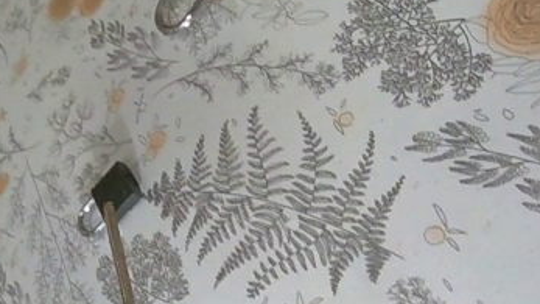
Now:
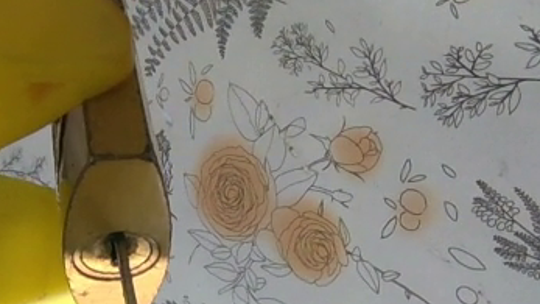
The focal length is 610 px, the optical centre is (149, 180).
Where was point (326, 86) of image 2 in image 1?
out of view
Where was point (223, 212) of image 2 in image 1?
out of view
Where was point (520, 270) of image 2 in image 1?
out of view
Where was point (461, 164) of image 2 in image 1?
out of view
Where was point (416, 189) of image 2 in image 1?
out of view
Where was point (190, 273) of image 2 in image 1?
out of view
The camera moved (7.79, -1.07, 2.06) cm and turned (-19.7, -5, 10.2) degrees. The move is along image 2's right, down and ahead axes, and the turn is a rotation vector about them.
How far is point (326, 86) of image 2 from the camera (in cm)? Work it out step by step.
Same point in image 1: out of view, so can't triangulate
Depth ~ 21.3 cm
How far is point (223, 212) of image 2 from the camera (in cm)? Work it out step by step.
Same point in image 1: out of view, so can't triangulate
Depth ~ 25.3 cm
